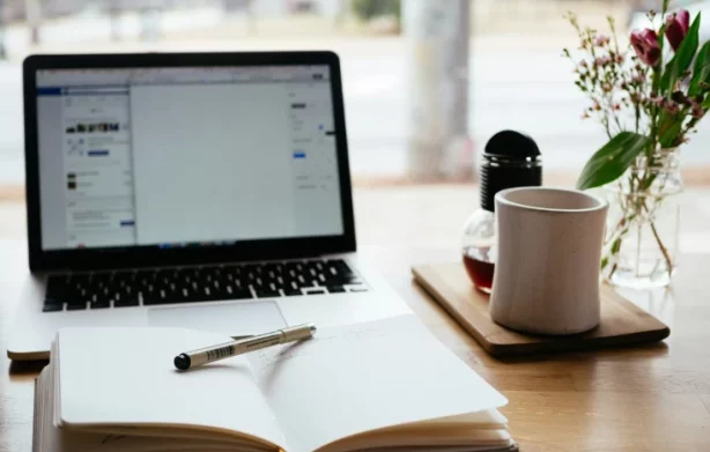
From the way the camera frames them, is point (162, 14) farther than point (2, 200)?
Yes

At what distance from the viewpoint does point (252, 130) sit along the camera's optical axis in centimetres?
114

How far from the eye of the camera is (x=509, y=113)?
5.18m

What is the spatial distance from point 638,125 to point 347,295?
0.40 m

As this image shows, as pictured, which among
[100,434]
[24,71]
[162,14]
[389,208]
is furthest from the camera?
[162,14]

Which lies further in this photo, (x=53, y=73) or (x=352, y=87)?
(x=352, y=87)

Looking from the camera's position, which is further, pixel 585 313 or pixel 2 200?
pixel 2 200

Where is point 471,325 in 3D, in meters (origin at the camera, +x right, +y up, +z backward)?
(0.13, -0.11, -0.93)

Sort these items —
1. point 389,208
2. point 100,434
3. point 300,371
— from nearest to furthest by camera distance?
point 100,434 → point 300,371 → point 389,208

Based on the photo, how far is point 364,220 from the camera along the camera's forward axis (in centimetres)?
379

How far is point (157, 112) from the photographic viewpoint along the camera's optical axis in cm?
112

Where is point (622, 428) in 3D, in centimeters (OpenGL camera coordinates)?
(23, -17, -73)

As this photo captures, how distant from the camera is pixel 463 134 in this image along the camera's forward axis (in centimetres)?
465

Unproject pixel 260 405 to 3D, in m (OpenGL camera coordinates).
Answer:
(-0.07, -0.14, -0.66)

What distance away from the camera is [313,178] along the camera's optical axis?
1.15 metres

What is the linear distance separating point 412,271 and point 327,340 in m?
0.35

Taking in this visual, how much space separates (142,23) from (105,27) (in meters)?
0.24

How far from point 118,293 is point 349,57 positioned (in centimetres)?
480

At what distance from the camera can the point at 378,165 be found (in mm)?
4852

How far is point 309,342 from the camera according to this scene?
0.81m

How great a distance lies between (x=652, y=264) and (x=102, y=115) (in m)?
0.73

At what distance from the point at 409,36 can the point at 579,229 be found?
3734 millimetres

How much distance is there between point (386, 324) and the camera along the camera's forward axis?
0.84 metres
